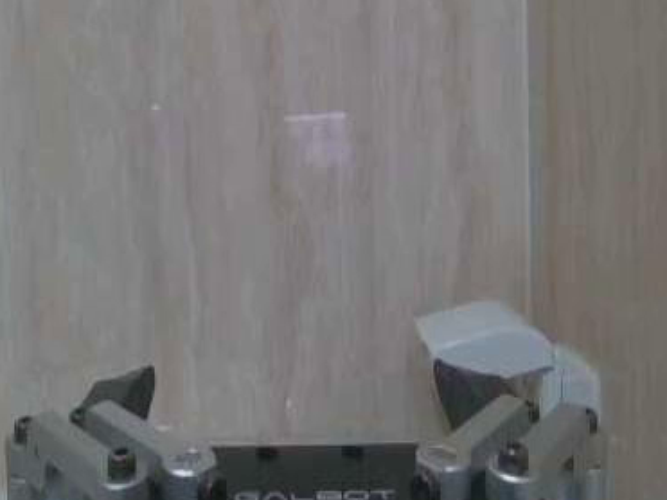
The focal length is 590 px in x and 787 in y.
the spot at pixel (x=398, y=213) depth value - 681 mm
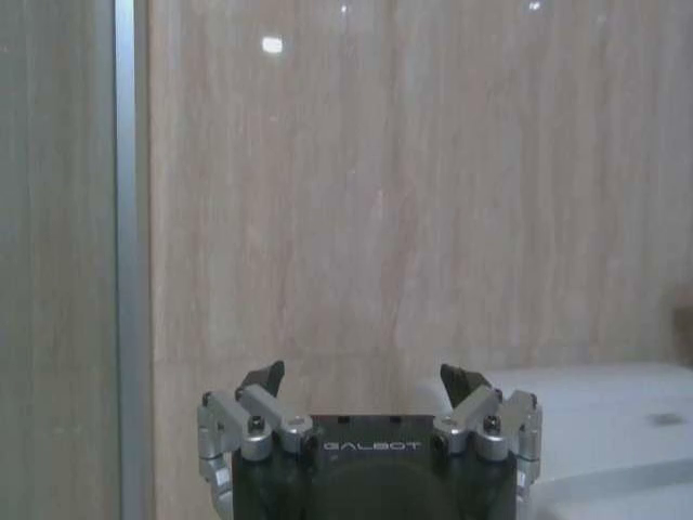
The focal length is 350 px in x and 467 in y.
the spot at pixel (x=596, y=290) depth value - 621 mm
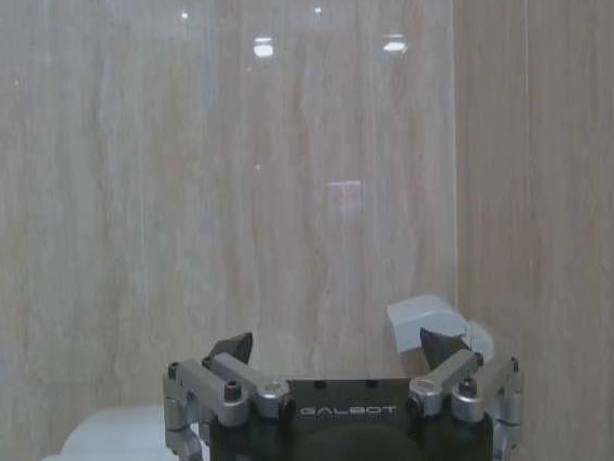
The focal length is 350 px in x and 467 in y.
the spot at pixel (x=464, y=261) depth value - 621 mm
